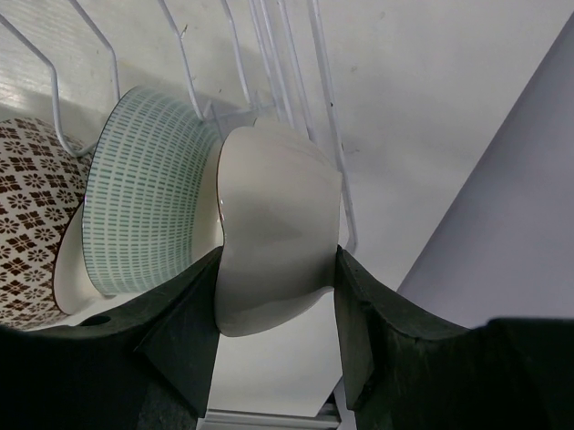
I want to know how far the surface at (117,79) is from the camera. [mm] I'd estimate 240 millimetres.
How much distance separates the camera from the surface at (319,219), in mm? Close to 133 millimetres.
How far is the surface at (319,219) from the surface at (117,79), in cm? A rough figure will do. Just about 19 centimetres.
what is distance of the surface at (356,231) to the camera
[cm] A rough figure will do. The camera is 33 centimetres from the surface at (356,231).
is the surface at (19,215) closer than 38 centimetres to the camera yes
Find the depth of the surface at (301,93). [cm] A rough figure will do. It's 26 centimetres away.
